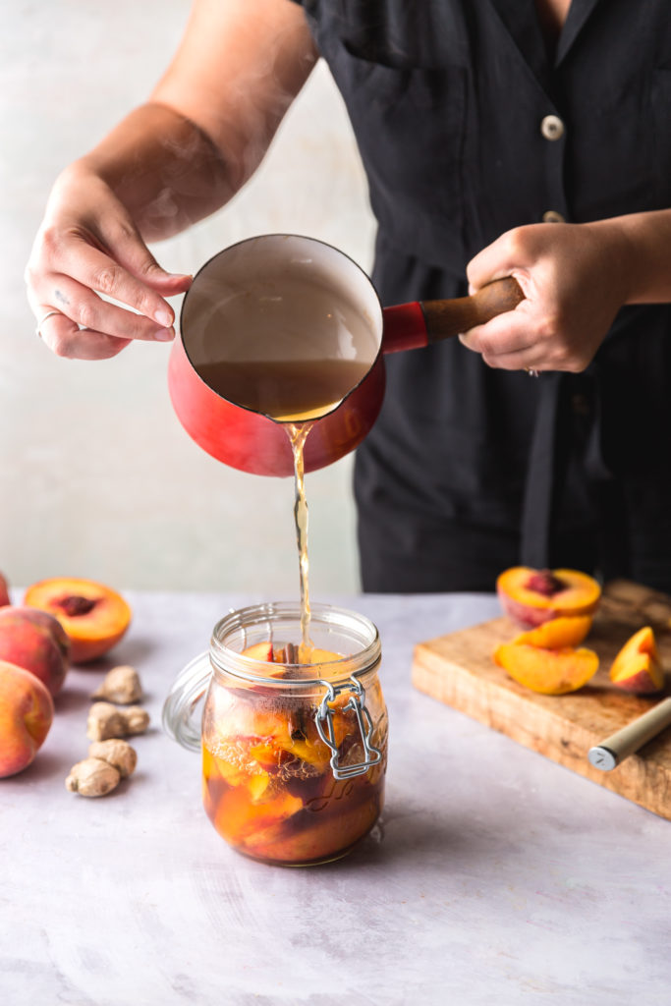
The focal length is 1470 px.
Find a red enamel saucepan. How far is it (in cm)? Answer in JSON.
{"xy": [298, 349], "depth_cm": 94.7}
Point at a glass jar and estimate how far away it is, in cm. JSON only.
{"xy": [288, 731], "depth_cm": 85.6}
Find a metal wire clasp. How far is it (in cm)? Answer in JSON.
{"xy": [361, 719], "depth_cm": 86.1}
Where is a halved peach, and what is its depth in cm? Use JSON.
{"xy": [83, 614], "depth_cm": 114.8}
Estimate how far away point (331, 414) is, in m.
0.93
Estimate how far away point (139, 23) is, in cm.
151.2
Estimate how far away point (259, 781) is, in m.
0.85
